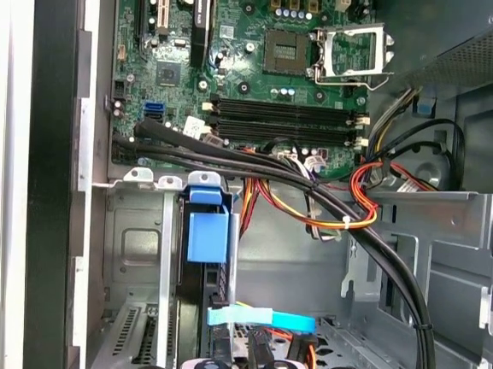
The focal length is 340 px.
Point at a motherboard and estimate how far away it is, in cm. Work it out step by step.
Location: (214, 68)
Edges: (113, 74), (366, 90)
Size in the image = √((366 - 113)² + (90 - 74)²) = 254 px
Real size ≈ 24.3 cm
Distance from the camera = focal length × real size / size in the image = 340 × 24.3 / 254 = 32.5 cm
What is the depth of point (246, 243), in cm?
34.4
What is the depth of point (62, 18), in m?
0.151
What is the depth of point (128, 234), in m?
0.327
